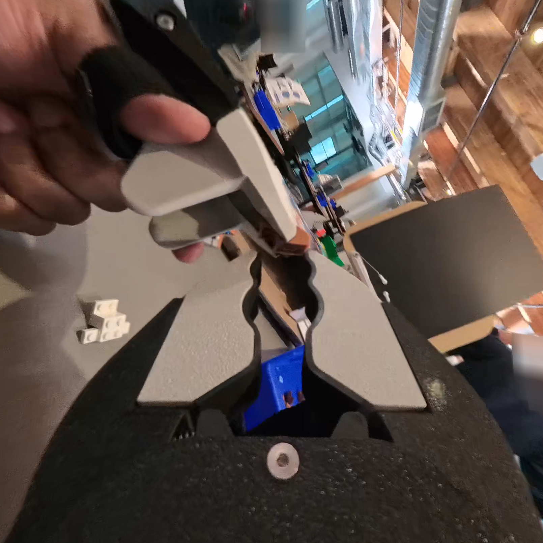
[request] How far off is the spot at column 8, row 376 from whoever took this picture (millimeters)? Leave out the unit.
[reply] 137
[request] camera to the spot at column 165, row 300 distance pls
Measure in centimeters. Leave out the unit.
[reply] 25.3
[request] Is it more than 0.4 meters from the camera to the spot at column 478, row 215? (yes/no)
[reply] yes
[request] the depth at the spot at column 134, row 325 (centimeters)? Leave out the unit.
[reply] 21.1
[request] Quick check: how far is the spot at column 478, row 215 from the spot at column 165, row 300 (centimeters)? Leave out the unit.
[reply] 74.0
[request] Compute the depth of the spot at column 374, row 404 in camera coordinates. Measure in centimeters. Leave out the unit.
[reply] 6.2
